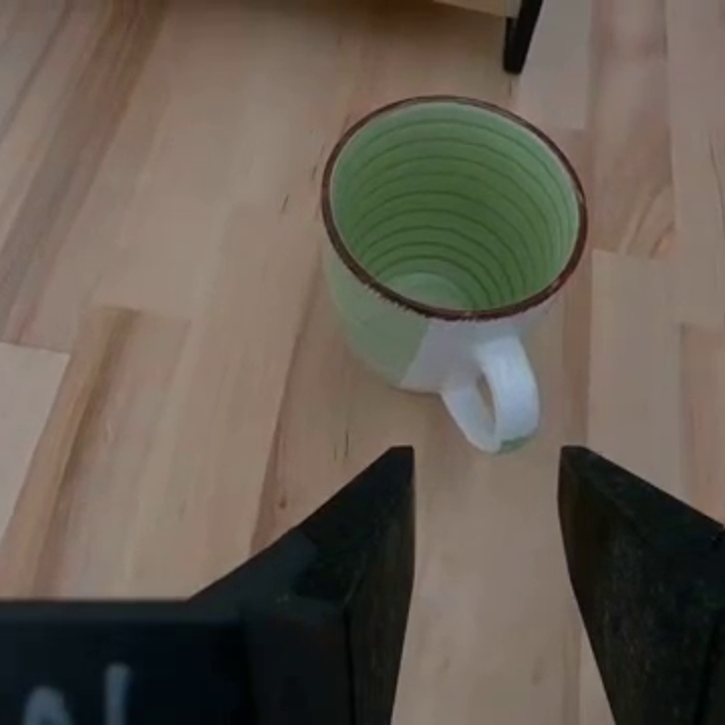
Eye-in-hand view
**sideways and vertical correction to aim the gripper at the green mug at (450,222)? (in centimetres) No need to be exact. Leave out the unit. Count right and down as positive.**
-1, -2

**Suppose you drive the end effector forward by 30 centimetres. Would you still come up short of the green mug at (450,222)?**
No

